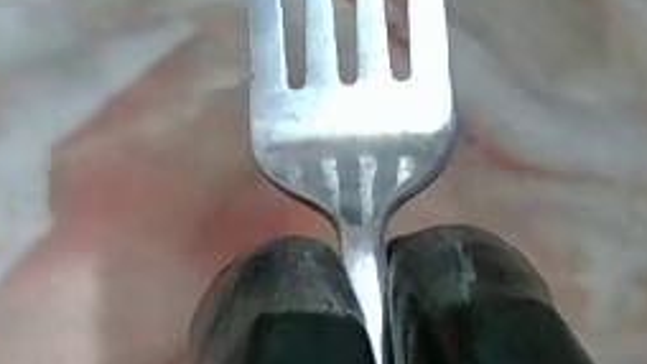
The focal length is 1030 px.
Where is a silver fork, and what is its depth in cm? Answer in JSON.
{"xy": [357, 146], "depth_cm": 11.6}
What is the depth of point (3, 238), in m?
0.19
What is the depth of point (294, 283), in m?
0.09
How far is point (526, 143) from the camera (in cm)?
23.1
